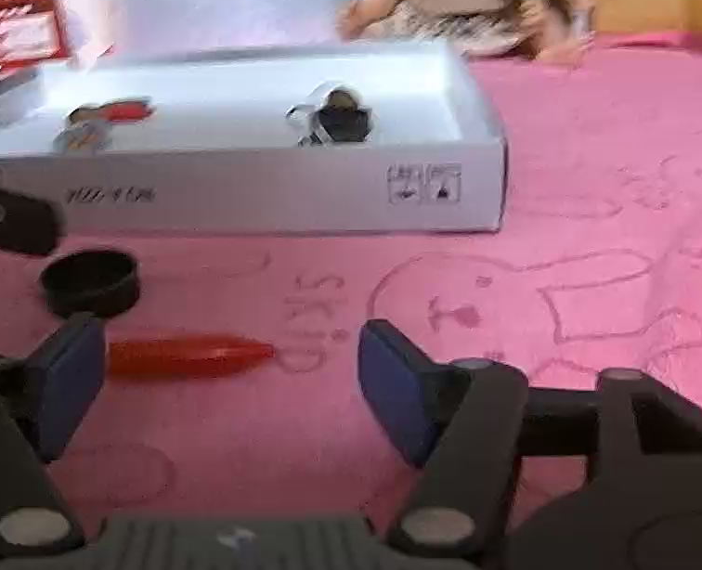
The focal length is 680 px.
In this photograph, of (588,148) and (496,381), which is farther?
(588,148)

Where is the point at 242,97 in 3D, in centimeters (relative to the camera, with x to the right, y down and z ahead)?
(-7.1, -12.4, 44.5)

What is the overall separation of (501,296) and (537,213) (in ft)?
0.238

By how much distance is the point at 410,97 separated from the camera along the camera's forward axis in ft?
1.430

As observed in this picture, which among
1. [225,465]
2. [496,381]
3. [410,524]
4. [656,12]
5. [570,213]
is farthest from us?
[656,12]

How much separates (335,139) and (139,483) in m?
0.232

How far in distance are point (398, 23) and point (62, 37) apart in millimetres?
354

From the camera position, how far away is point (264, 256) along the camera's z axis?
252 millimetres

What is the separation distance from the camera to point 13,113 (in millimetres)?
425

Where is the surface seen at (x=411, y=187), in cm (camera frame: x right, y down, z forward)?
(2.3, -3.6, 25.3)

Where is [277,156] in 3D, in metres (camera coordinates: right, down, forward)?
(-0.027, -0.047, 0.249)

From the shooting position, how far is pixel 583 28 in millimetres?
581

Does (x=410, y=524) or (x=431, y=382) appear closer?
(x=410, y=524)

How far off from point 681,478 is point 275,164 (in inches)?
8.09

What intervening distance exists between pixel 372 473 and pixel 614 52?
549 mm

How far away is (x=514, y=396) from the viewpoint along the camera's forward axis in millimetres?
91

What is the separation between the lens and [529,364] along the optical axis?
192 mm

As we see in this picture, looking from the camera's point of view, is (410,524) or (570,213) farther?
(570,213)

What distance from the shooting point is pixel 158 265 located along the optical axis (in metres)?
0.246

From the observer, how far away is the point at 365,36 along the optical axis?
575mm

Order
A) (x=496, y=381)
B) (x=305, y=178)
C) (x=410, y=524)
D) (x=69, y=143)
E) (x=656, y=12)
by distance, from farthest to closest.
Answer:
(x=656, y=12), (x=69, y=143), (x=305, y=178), (x=496, y=381), (x=410, y=524)

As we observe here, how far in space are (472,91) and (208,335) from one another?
21.7 cm

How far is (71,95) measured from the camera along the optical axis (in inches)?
18.28
